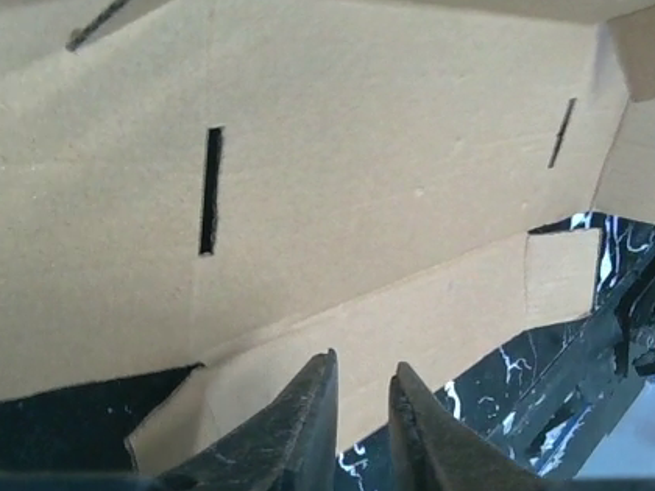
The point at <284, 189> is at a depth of 0.167 m.
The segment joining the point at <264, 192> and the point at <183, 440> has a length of 0.071 m.
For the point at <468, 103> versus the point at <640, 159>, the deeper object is the point at <640, 159>.
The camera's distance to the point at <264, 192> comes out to 0.163 m.
